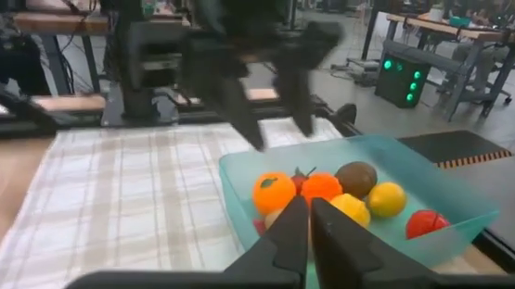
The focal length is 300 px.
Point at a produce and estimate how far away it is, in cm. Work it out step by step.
Pixel: (320, 188)
Edges: (301, 187), (340, 185)
Apparent size = sqrt((340 - 301)**2 + (187 - 185)**2) = 39 px
Real size ~ 4.8 cm
Depth = focal length * real size / apparent size = 300 * 4.8 / 39 = 36.9 cm
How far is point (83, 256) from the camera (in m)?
0.30
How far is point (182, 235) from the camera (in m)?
0.33
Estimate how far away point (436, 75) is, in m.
3.71
